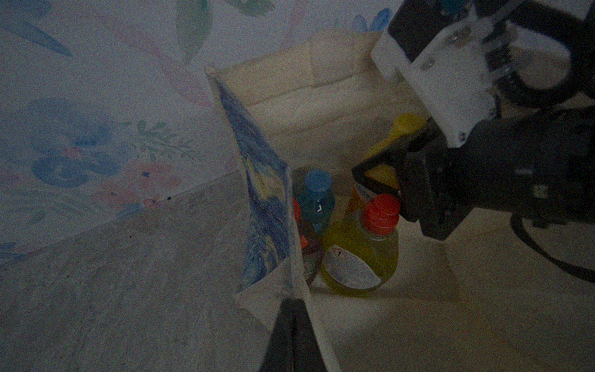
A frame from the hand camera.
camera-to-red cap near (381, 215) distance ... 6.9 in.
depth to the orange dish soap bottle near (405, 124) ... 7.1 in.
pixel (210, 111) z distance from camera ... 14.8 in.
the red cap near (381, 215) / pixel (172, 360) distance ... 13.0 in.
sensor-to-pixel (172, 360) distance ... 11.2 in.
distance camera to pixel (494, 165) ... 4.8 in.
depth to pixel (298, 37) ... 14.2 in.
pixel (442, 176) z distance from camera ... 5.6 in.
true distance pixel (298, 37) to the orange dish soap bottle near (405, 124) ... 11.0 in.
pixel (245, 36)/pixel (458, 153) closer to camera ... Pixel (458, 153).
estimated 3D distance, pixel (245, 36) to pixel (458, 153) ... 13.0 in.
